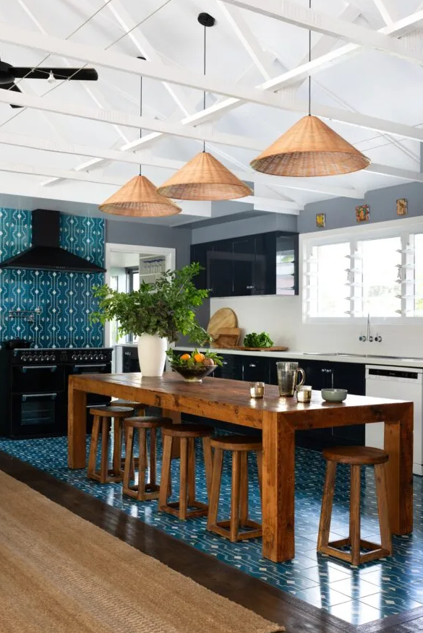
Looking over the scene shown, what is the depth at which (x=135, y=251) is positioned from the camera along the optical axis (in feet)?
29.8

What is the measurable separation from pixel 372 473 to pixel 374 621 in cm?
308

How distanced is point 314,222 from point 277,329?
4.59ft

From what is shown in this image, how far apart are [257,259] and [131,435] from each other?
3.91m

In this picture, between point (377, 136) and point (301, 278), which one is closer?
point (377, 136)

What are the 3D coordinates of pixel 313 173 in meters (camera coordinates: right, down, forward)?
(0.57, -0.80, 3.92)

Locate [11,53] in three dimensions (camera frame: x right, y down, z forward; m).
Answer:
(-1.87, -2.46, 6.56)

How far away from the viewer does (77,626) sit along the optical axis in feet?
9.15

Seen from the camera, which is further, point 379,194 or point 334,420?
point 379,194

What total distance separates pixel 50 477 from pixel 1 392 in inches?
94.6

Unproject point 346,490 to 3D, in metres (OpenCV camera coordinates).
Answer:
(1.02, 1.31, 5.30)

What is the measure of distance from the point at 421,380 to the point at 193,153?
139 inches

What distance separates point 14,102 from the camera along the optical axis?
14.6 feet

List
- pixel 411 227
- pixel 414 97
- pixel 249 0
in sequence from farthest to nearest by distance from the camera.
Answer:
pixel 411 227
pixel 414 97
pixel 249 0

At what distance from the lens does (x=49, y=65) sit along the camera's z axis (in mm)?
6586

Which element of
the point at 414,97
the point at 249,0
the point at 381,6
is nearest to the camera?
the point at 249,0

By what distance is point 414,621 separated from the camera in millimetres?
2919

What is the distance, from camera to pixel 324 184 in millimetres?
7215

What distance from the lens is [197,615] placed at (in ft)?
9.62

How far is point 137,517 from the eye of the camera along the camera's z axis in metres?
4.46

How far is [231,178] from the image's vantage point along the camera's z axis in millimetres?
4349

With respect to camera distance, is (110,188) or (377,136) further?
(110,188)

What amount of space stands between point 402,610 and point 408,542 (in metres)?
1.02
